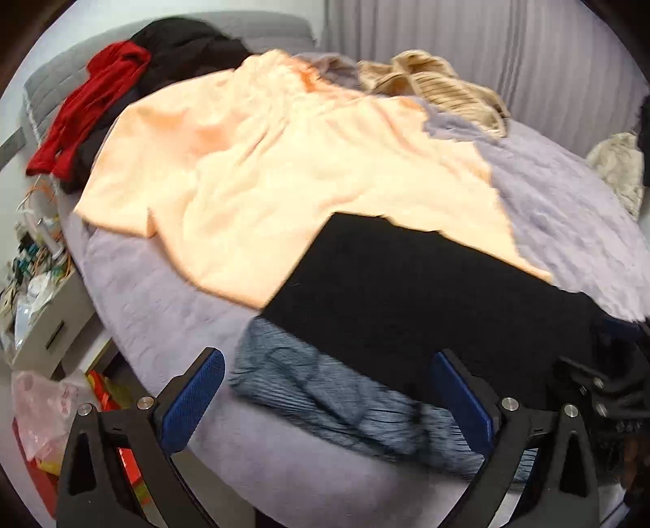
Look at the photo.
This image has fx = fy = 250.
Checking: how far is the surface at (167, 338) from my camera right now (cm)? A rough figure will do. About 15 cm.
Checking: how far is the surface at (213, 114) from my camera right now (cm)? A rough figure will do. About 31 cm.
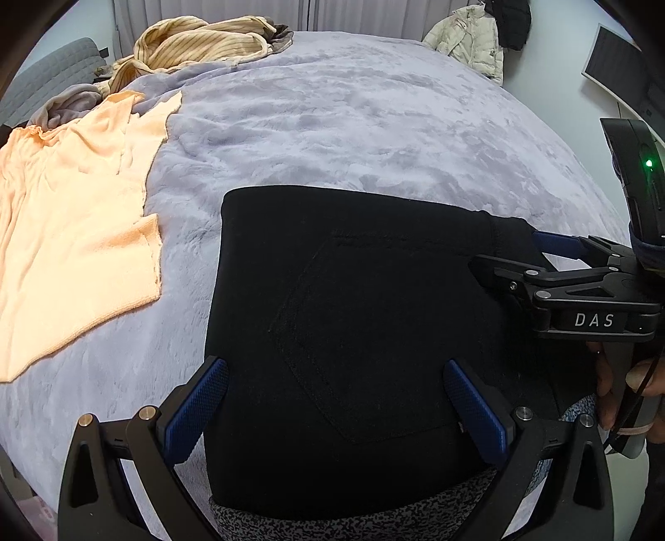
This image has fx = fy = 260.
Checking: how far is the surface at (173, 141) from my camera right now (cm)? A rough figure will do. About 25 cm.
Checking: how far is the surface at (359, 415) from my camera right now (cm)? A rough figure will do. About 10 cm.
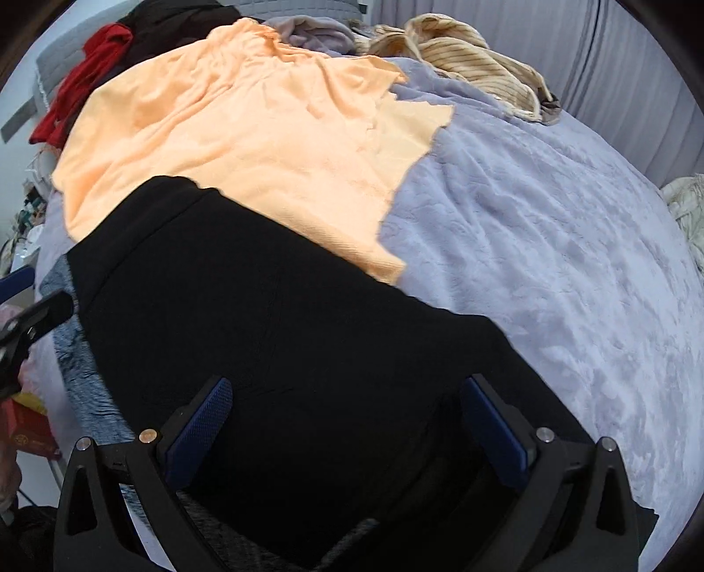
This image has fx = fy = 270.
Checking: how far is the surface at (242, 323) from my camera right now (cm)? A rough figure will do. About 15 cm.
Checking: how far is the surface at (335, 449) from my camera right now (cm)? A rough figure will do. About 11 cm.
